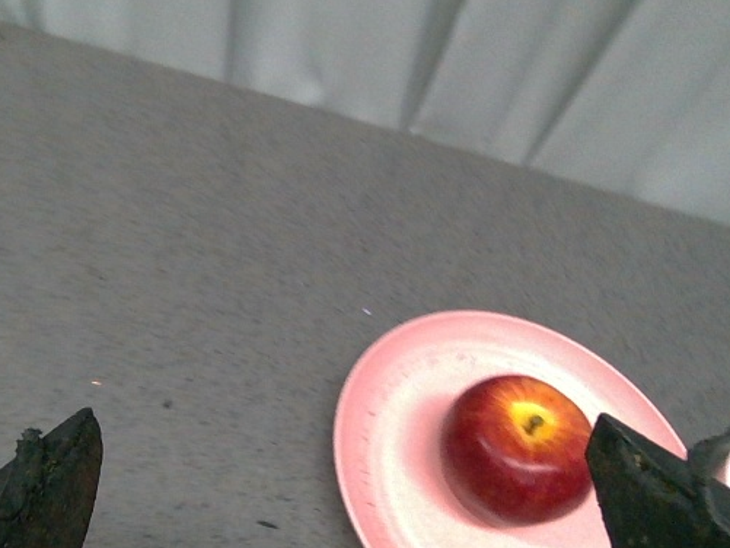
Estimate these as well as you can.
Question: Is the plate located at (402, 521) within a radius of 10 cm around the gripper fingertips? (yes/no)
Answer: No.

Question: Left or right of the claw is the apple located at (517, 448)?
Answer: Right.

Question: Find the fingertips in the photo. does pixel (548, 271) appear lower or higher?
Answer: Higher.

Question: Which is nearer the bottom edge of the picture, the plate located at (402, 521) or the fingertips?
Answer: The plate located at (402, 521).

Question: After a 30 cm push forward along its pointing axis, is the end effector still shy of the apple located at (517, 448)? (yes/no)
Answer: No.

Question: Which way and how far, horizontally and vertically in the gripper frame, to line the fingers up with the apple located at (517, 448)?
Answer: Right 10.6 cm, then down 13.0 cm.

